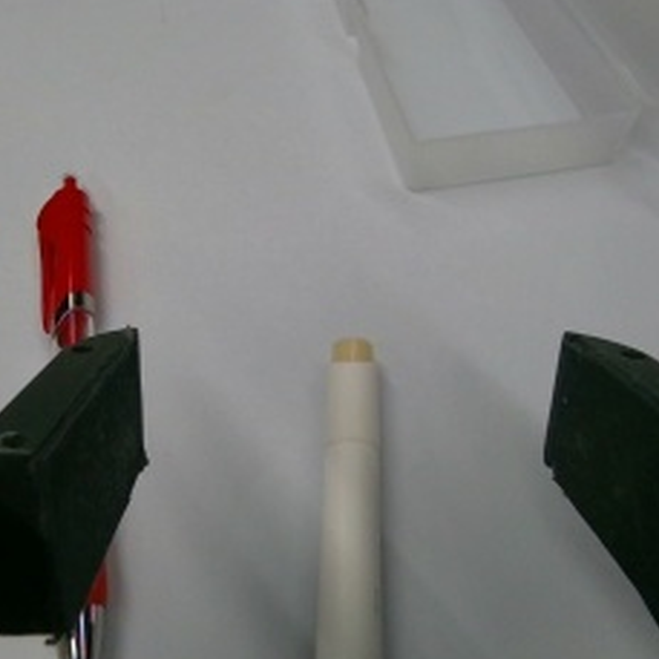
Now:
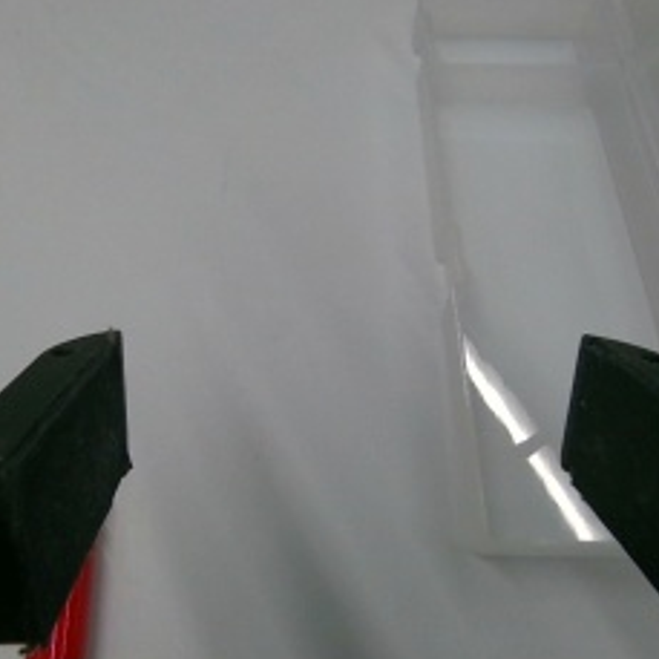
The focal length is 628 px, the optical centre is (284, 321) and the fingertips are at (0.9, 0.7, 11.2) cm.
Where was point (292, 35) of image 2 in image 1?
out of view
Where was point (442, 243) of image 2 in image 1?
[349, 21]
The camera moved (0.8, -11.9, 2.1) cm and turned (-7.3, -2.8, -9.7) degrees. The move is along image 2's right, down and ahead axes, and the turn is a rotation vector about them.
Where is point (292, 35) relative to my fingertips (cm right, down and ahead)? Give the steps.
Same point in image 1: out of view, so can't triangulate
Depth ≈ 27.0 cm
Right of the camera = (x - centre x) × depth / focal length = (292 - 284) × 27.0 / 628 = 0.3 cm
Down from the camera = (y - centre y) × depth / focal length = (35 - 321) × 27.0 / 628 = -12.3 cm
Offset = (right, down, depth) - fingertips = (0.3, -12.3, 27.0) - (0.9, 0.7, 11.2) = (-0.6, -13.0, 15.8) cm
Between the fingers? no
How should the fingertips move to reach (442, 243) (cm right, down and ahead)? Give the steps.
Same point in image 1: (349, 21)
Lens distortion: small
Corrected for the turn = (349, 21) rotated by (7.3, 2.8, 9.7) degrees = (447, -67)
Parallax in y = -67 - 243 = -310 px
Pixels from centre = -67 - 321 = -388 px
Depth = (focal length × move down - pixels from centre × move ahead) / parallax = (628 × (-11.9) - (-388) × 2.1) / (-310) = (-7473.2 - (-814.8)) / (-310) = -6658.4 / (-310) = 21.5 cm
Right of the camera = (x - centre x) × depth / focal length = (442 - 284) × 21.5 / 628 = 5.4 cm
Down from the camera = (y - centre y) × depth / focal length = (243 - 321) × 21.5 / 628 = -2.7 cm
Offset = (right, down, depth) - fingertips = (5.4, -2.7, 21.5) - (0.9, 0.7, 11.2) = (4.5, -3.4, 10.3) cm
Between the fingers? no
